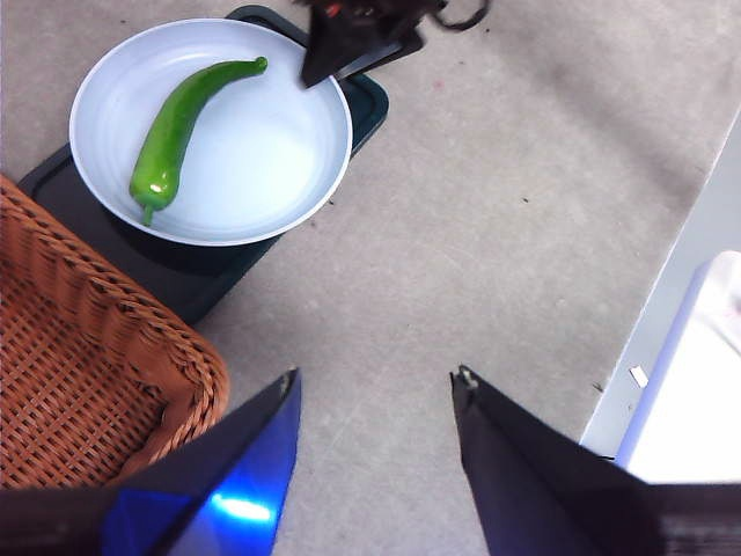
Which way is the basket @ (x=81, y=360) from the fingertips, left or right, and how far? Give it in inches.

7.5in to the left

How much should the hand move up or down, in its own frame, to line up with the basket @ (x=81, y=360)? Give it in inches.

3.8in down

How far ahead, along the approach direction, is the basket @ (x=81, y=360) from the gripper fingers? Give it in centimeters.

18.3cm

